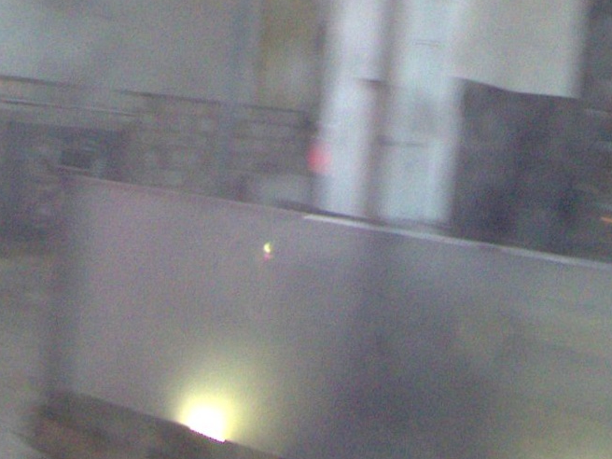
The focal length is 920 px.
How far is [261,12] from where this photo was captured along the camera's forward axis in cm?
1196

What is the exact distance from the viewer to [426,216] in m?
5.23

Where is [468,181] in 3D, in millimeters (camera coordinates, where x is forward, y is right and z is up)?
(5335, 948, 270)

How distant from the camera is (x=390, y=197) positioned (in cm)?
536

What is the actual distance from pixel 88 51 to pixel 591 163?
234 inches

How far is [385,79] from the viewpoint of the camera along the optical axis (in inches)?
205

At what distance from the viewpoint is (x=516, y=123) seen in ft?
19.5

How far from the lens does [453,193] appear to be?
205 inches

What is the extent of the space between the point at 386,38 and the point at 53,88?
5272mm

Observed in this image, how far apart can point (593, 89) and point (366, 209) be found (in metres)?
1.70

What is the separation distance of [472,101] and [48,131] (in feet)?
18.3

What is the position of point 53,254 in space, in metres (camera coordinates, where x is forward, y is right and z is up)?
(8.36, -2.27, -0.21)

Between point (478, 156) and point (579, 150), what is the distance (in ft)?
2.96

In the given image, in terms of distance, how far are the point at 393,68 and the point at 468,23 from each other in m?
0.49

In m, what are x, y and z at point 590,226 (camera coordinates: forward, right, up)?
(5.88, 1.82, 0.03)

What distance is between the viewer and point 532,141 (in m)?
5.93

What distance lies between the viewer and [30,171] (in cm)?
946

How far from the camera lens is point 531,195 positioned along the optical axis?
593 centimetres
